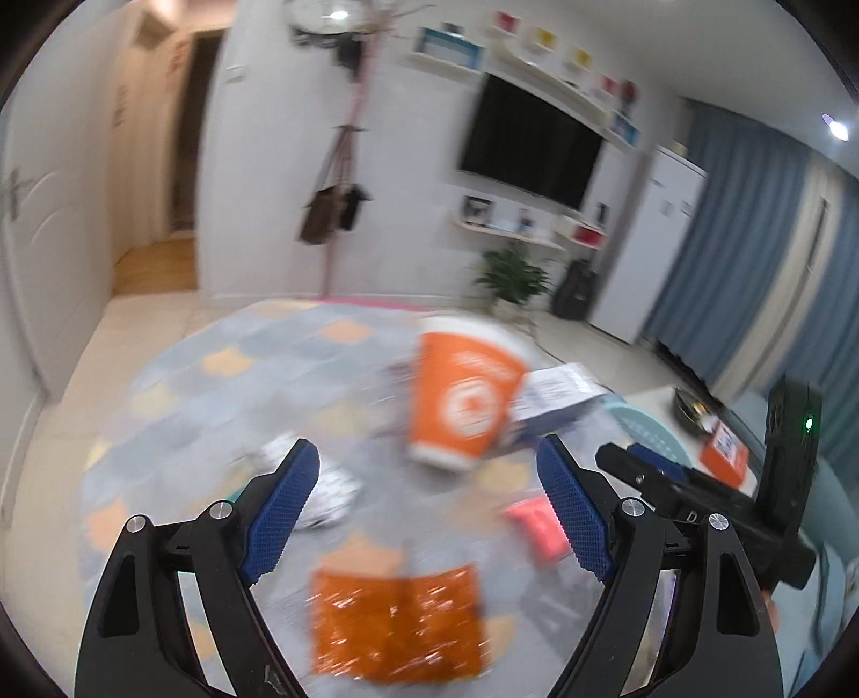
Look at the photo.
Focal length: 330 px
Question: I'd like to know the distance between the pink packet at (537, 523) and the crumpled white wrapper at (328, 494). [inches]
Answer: 6.3 in

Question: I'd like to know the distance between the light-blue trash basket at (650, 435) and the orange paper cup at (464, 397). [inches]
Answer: 21.5 in

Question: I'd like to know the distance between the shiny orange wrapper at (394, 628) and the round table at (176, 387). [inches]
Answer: 11.1 in

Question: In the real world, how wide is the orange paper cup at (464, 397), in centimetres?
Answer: 8.3 cm

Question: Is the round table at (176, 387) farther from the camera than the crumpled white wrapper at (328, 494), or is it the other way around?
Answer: the round table

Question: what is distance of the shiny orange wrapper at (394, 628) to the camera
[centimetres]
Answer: 15.0 cm

